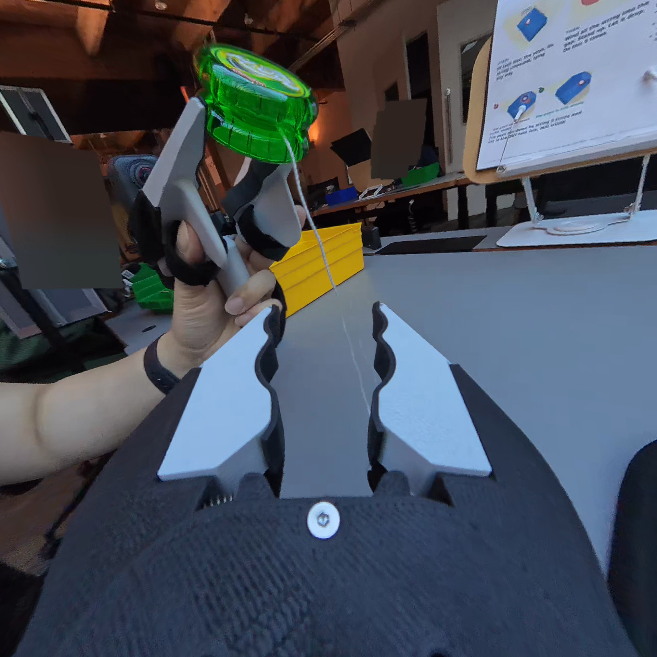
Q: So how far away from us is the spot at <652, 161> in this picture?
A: approx. 91.3 centimetres
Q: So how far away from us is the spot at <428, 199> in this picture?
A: approx. 188.0 centimetres
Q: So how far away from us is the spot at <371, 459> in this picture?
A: approx. 21.3 centimetres
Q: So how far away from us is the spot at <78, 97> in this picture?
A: approx. 368.3 centimetres
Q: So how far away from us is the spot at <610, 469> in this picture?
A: approx. 17.0 centimetres
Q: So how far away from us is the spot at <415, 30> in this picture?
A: approx. 369.0 centimetres
